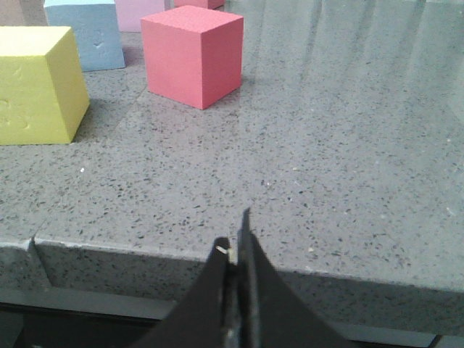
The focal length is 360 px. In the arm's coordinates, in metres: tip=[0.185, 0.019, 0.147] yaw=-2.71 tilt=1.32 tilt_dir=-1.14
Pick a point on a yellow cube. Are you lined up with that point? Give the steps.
Yellow cube: pixel (44, 97)
Going straight down, the gripper lands at: (238, 336)
Offset right in the picture ≈ -0.119 m
Offset up in the picture ≈ 0.132 m
Picture right, in the arm's axes = (cos(yaw), sin(yaw)) = (cos(-2.71), sin(-2.71)) = (-0.908, -0.418)
Picture up, in the arm's axes = (-sin(yaw), cos(yaw)) = (0.418, -0.908)
Move = offset right · picture right + offset up · picture up = -0.119 · (-0.908, -0.418) + 0.132 · (0.418, -0.908) = (0.163, -0.070) m
New position = tip + move = (0.185, 0.019) + (0.163, -0.070) = (0.348, -0.051) m
Length of the move = √(0.163² + (-0.070)²) = 0.177 m
Lined up (within 0.02 m)? 0.177 ≥ 0.02, so no
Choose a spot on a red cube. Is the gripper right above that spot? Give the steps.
Red cube: pixel (192, 43)
Going straight down, the gripper lands at: (238, 336)
Offset right in the picture ≈ -0.031 m
Offset up in the picture ≈ 0.191 m
Picture right, in the arm's axes = (cos(yaw), sin(yaw)) = (cos(-2.71), sin(-2.71)) = (-0.908, -0.418)
Picture up, in the arm's axes = (-sin(yaw), cos(yaw)) = (0.418, -0.908)
Move = offset right · picture right + offset up · picture up = -0.031 · (-0.908, -0.418) + 0.191 · (0.418, -0.908) = (0.108, -0.160) m
New position = tip + move = (0.185, 0.019) + (0.108, -0.160) = (0.293, -0.141) m
Length of the move = √(0.108² + (-0.160)²) = 0.193 m
Lined up (within 0.02 m)? 0.193 ≥ 0.02, so no
